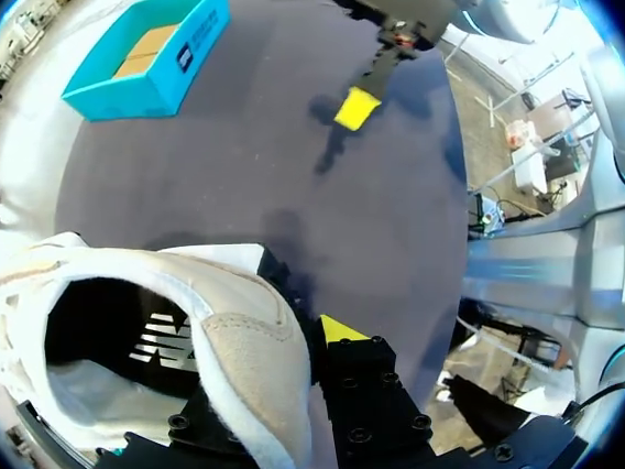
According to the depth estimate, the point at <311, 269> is thirty-eight centimetres from the camera.
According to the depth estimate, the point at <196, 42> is thirty-two centimetres from the camera.
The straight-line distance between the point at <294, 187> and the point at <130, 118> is forty-two centimetres.
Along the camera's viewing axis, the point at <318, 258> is thirty-eight centimetres out.
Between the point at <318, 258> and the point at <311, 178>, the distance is fourteen centimetres.
